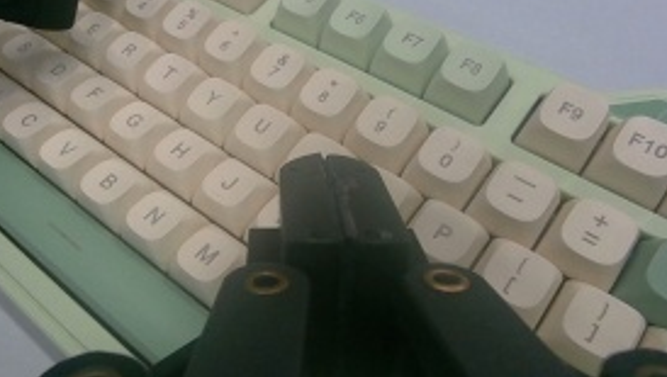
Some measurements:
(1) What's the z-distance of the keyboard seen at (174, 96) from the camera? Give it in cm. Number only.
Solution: 15.6
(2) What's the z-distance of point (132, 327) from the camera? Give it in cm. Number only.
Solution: 12.1
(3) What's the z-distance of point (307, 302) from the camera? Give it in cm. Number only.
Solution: 7.0
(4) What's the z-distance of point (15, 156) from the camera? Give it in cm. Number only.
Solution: 15.1
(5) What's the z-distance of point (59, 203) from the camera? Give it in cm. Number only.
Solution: 13.8
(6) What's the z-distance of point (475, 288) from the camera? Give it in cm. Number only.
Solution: 7.5
